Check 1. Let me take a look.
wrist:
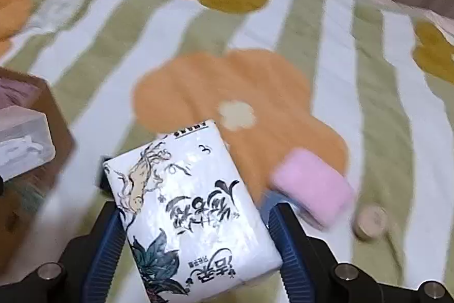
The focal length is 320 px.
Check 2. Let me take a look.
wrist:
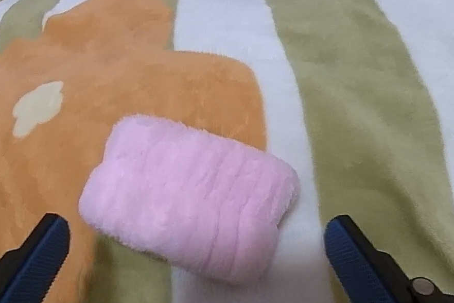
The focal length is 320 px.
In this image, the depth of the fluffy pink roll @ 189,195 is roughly 10.9 centimetres.
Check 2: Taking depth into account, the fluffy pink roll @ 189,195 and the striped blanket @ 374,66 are 11.6 centimetres apart.
